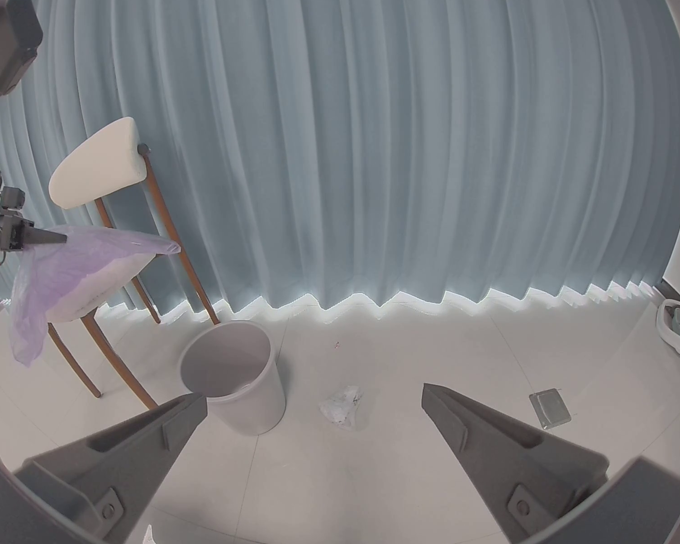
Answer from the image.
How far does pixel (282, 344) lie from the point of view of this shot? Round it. Its depth is about 29 in.
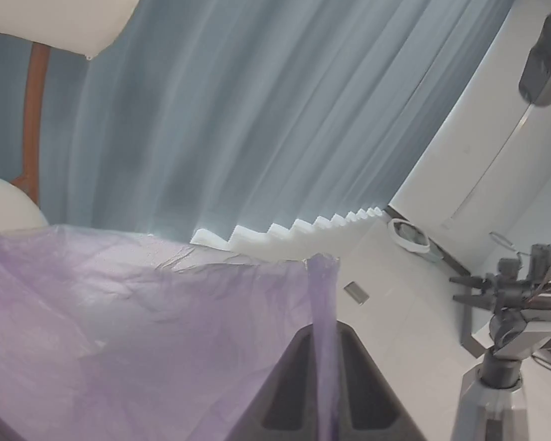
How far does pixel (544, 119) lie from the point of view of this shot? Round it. Its depth is about 50 in.
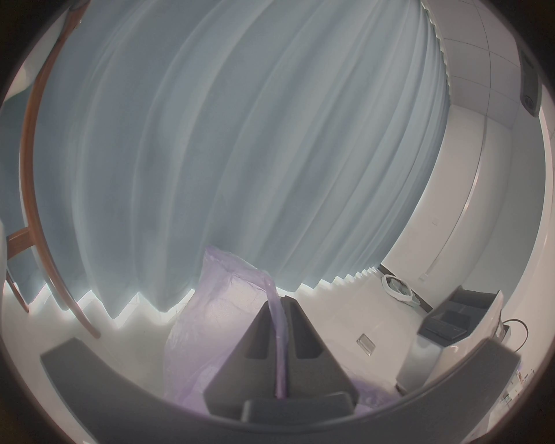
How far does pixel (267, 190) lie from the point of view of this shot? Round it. Its depth is about 14 in.
